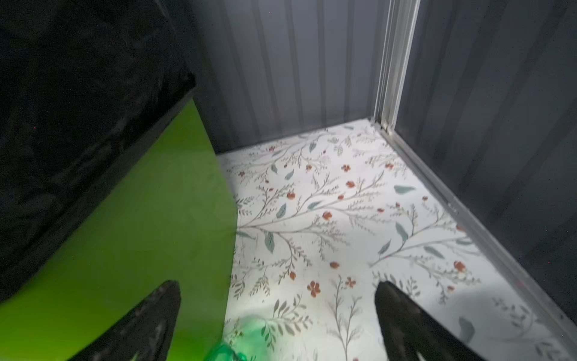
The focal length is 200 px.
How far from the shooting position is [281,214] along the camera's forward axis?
34.1cm

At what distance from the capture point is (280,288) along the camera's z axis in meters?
0.262

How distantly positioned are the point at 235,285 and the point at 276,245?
0.076 meters

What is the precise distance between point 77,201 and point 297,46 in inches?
16.32

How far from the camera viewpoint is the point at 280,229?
1.055 feet

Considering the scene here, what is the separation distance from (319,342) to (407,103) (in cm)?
43.9

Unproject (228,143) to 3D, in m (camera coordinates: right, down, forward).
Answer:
(-0.129, -0.080, 0.522)

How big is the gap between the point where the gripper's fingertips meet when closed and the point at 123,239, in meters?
0.094

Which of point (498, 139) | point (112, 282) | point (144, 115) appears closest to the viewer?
point (112, 282)

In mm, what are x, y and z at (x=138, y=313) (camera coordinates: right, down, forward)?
(-50, 46, 72)

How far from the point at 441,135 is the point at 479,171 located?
0.278ft

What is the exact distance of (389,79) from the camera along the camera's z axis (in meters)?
0.434

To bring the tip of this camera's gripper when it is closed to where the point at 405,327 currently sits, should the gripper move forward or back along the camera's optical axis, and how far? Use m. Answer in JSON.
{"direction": "back", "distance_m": 0.019}

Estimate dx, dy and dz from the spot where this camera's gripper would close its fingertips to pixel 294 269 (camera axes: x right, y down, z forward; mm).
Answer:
(22, 68, 180)

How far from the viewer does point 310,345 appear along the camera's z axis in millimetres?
217

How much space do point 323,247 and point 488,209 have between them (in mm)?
245

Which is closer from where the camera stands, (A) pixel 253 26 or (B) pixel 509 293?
(B) pixel 509 293

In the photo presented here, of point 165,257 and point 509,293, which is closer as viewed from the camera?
point 165,257

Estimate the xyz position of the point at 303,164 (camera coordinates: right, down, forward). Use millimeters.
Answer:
(52, -22, 413)

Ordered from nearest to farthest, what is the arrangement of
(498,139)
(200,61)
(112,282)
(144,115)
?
(112,282) < (144,115) < (498,139) < (200,61)

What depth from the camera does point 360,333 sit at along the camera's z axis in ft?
0.709

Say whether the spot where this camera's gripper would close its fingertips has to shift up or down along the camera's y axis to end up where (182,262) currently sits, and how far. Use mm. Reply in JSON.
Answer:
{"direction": "down", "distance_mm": 19}

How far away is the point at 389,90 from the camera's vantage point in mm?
448

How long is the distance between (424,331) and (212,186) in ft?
0.759

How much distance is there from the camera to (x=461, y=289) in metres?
0.225

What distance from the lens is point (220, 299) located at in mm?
245

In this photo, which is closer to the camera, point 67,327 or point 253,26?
point 67,327
